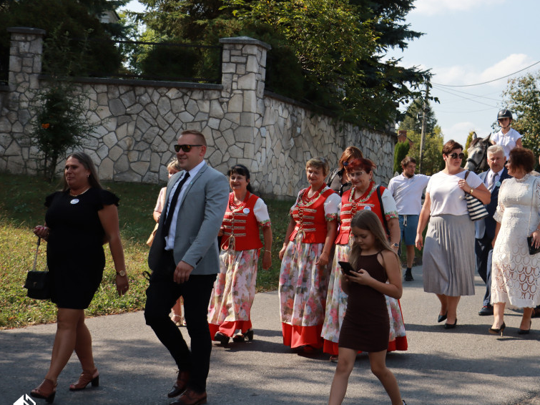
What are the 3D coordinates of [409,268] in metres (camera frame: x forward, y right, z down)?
(11.38, 2.30, 1.09)

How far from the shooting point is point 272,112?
1736 centimetres

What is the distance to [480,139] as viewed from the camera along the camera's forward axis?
11.9m

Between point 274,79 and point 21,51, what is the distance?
6.17 meters

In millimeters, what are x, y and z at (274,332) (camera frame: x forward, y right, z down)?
(7670, 48, 1442)

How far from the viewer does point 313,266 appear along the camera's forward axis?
22.5 ft

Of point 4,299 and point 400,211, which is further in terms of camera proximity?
point 400,211

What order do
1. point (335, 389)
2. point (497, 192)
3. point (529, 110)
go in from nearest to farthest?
point (335, 389) → point (497, 192) → point (529, 110)

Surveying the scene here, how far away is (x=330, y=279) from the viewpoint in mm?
6696

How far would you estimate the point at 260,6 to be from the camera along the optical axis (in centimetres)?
1918

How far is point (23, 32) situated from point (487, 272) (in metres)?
12.3

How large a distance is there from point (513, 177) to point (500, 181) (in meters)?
1.89

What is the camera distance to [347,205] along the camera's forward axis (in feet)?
22.0

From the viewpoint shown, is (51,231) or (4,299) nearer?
(51,231)

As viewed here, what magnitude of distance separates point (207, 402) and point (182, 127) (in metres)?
12.1

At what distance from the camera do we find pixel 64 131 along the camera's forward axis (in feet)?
48.5

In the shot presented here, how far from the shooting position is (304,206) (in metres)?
6.93

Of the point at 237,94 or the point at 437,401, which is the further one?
the point at 237,94

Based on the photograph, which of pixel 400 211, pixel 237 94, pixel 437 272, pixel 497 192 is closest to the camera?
pixel 437 272

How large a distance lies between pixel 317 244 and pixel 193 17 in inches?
737

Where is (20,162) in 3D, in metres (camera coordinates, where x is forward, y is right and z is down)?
(16.57, -5.94, -0.94)

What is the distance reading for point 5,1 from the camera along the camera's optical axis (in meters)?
20.0

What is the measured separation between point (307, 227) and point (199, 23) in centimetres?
1653
